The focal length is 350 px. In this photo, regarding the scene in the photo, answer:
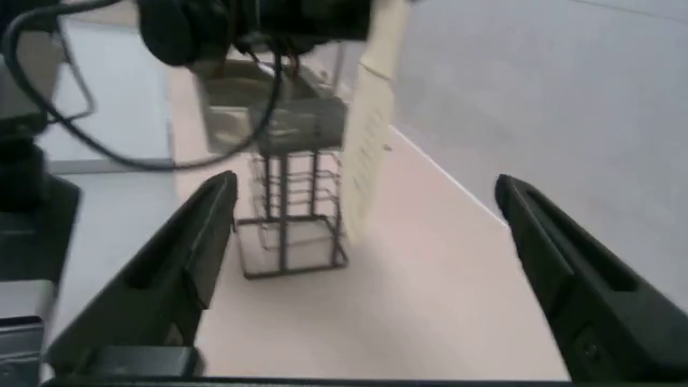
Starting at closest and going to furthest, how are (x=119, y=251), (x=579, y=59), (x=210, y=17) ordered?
(x=210, y=17) < (x=579, y=59) < (x=119, y=251)

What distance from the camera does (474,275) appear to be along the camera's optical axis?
0.61 metres

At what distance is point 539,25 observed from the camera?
594 mm

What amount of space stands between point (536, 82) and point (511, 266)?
0.33 m

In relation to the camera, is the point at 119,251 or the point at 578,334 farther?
the point at 119,251

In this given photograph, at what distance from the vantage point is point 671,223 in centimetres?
45.1

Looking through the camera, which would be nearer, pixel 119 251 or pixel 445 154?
pixel 445 154

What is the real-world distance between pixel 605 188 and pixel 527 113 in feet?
0.59

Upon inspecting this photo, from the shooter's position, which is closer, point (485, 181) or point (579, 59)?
point (579, 59)

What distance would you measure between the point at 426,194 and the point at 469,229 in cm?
13.1

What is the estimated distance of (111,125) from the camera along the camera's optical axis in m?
1.68

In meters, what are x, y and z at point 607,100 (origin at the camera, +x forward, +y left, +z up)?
(0.507, -0.384, 0.134)

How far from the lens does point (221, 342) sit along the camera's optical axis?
39.7cm

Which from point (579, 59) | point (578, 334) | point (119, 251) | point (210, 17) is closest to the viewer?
point (578, 334)

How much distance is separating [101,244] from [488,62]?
1610 millimetres

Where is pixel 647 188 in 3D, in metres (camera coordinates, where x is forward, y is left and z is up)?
(0.471, -0.410, 0.006)

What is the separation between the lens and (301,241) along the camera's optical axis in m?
0.56

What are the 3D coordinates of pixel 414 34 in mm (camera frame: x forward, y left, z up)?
(877, -178, 395)

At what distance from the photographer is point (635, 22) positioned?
0.47 meters

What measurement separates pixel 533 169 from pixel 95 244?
1657 millimetres

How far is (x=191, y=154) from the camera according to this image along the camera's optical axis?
0.70 metres

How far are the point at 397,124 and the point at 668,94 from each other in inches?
22.75

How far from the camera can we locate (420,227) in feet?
2.27
